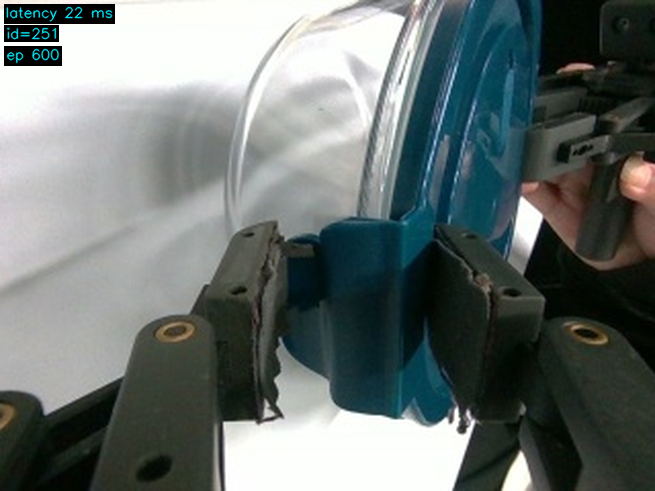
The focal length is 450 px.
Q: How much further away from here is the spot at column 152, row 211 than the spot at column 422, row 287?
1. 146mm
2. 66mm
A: 2
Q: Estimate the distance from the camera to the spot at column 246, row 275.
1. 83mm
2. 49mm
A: 1
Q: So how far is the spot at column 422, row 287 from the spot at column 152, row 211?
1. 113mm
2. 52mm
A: 1
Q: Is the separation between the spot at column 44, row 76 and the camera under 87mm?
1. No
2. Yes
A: 1
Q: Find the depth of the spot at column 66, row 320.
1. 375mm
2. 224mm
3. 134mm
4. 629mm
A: 3
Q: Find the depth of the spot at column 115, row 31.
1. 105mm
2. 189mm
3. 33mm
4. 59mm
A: 2
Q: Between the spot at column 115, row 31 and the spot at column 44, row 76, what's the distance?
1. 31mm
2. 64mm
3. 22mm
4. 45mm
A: 4
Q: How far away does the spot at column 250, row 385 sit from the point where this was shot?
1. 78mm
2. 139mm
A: 1
